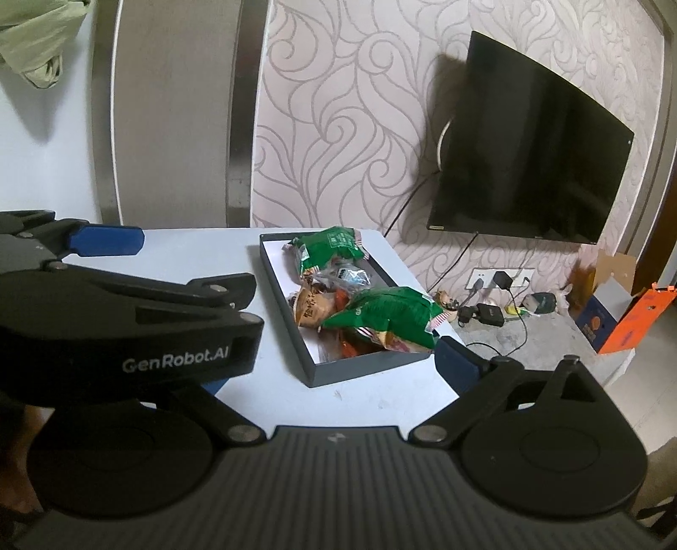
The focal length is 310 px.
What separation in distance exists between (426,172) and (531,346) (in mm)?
719

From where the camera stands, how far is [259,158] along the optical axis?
675 mm

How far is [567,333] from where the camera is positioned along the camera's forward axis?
3.341 ft

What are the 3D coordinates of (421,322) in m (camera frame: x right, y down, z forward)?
(0.078, 0.052, 0.284)

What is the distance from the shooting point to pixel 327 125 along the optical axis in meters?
0.670

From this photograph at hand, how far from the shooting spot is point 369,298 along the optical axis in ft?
1.076

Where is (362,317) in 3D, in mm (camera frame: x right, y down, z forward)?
(25, 52, 322)

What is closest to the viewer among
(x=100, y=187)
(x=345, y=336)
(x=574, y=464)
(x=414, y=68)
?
(x=574, y=464)

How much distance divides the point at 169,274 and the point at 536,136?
0.928 meters

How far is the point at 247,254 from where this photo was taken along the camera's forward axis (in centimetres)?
54.3

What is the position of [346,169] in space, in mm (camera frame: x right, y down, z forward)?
(20, -233, 736)

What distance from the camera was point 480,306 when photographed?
3.540ft

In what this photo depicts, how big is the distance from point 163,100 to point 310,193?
0.412m

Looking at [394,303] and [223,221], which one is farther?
[223,221]

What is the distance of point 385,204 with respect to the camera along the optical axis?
0.809 m

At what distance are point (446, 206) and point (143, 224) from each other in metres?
0.738

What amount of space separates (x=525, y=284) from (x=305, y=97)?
3.437ft

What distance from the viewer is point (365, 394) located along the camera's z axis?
1.059ft

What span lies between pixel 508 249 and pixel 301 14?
958 mm

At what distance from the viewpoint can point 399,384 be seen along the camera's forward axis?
1.116 feet

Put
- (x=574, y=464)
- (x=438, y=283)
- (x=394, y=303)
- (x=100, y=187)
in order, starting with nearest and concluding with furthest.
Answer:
1. (x=574, y=464)
2. (x=394, y=303)
3. (x=100, y=187)
4. (x=438, y=283)

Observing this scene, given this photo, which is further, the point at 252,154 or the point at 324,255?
the point at 252,154

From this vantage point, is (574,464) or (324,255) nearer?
(574,464)
